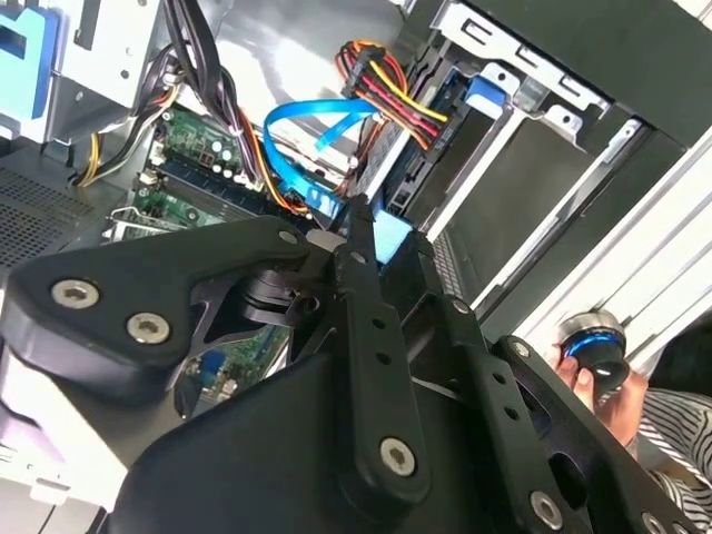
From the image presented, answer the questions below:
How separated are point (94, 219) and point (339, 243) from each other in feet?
0.96

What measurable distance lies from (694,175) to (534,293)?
10.25 inches

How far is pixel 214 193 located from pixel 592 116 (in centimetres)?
26.6

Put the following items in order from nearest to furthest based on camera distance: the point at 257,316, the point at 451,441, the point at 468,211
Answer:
the point at 451,441
the point at 257,316
the point at 468,211

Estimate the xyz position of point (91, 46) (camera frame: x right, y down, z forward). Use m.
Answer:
(-0.109, -0.091, 0.181)

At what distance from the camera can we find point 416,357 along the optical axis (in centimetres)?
11.7

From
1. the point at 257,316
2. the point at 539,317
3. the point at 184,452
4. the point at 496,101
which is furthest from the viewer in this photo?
the point at 539,317

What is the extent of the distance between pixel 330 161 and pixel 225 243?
0.922 feet

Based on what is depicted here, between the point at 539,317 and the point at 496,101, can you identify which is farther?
the point at 539,317

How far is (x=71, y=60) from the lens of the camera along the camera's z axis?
0.18 m

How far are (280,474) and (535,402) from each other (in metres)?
0.07

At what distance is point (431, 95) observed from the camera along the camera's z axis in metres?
0.20

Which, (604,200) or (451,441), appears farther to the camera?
(604,200)

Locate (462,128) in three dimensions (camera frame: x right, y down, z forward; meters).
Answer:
(0.050, -0.063, 0.204)

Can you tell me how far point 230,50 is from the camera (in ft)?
1.08

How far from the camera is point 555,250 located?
21.1 cm

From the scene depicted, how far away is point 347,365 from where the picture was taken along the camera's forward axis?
0.252ft

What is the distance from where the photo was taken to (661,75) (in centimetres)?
16.9

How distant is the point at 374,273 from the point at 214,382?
1.299 ft

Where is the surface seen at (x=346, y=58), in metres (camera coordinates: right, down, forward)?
(-0.003, -0.096, 0.204)

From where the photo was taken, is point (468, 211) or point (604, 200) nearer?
point (604, 200)

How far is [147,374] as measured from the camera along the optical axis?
63 millimetres

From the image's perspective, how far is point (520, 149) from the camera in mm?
311
